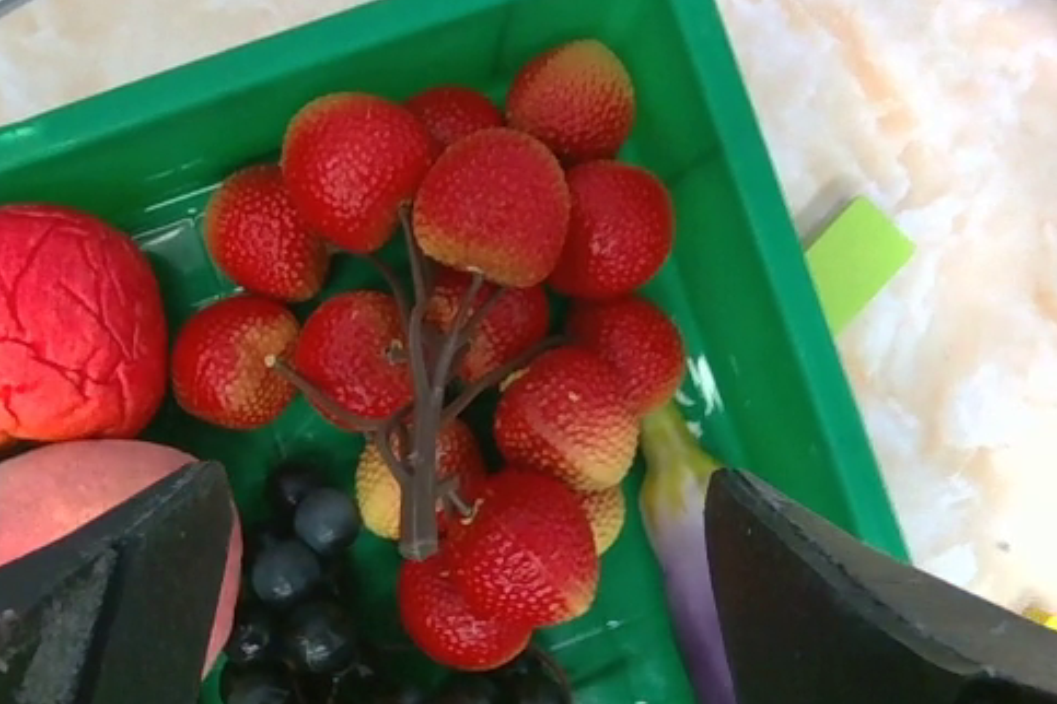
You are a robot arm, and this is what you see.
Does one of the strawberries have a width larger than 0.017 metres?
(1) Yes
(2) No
1

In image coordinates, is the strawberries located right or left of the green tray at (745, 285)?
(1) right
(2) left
2

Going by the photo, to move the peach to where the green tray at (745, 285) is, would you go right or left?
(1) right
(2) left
1

